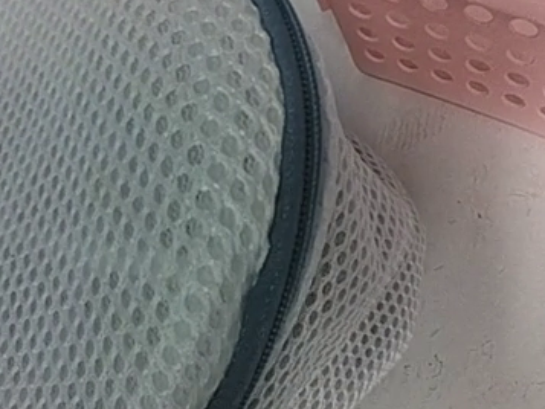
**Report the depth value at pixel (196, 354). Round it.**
About 8 cm.

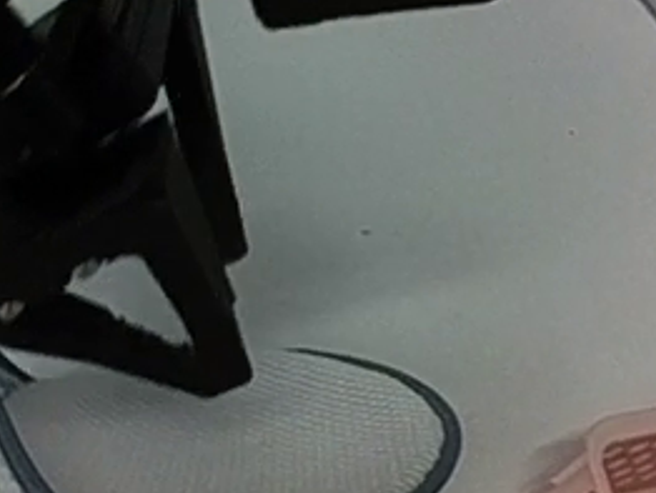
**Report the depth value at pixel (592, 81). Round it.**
About 59 cm.

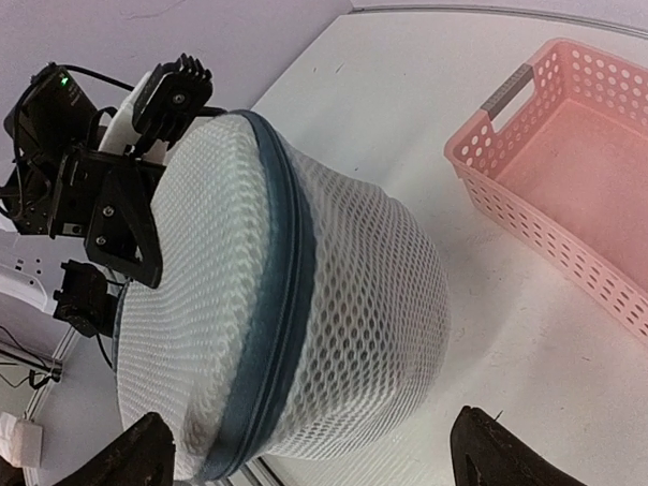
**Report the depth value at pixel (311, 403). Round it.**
About 10 cm.

